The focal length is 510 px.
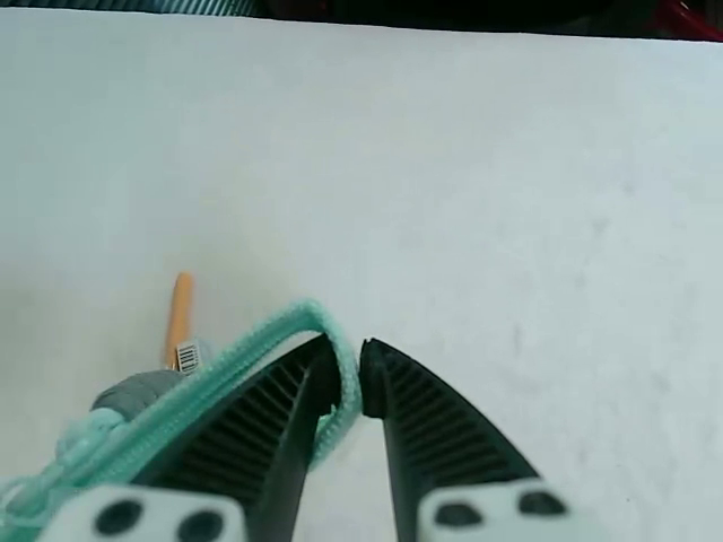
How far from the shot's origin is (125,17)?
0.401m

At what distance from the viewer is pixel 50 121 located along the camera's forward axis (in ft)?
1.267

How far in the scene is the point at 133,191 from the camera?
359mm

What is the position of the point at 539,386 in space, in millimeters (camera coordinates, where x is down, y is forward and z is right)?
(69, 286, 102)

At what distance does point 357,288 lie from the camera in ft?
1.038

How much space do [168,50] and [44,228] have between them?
15.8 cm

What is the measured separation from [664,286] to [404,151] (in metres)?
0.171

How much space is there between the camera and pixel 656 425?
0.892ft

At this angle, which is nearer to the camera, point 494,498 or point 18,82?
point 494,498

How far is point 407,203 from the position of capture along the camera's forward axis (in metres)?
0.325

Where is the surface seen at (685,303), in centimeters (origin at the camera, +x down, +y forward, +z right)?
(2.2, 28.5, 18.3)

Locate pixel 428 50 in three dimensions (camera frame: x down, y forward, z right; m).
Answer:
(-0.145, 0.351, 0.050)

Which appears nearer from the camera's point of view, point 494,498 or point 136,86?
point 494,498

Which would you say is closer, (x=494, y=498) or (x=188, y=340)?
(x=494, y=498)

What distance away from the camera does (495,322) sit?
0.979 ft

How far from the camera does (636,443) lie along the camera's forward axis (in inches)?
10.68

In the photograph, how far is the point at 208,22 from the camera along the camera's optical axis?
38.7 centimetres

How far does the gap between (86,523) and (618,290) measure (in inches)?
11.42

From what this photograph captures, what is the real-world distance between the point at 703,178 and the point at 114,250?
0.372 m

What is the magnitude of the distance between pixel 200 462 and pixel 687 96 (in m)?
0.351

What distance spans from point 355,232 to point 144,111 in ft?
0.610
